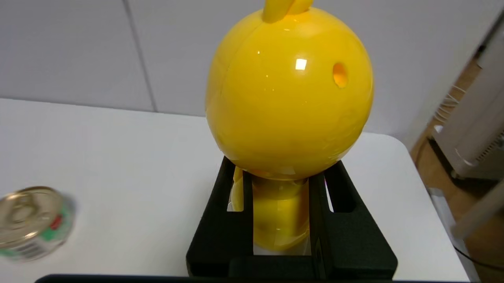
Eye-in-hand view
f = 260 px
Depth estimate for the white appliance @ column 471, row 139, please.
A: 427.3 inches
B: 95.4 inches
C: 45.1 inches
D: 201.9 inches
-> C
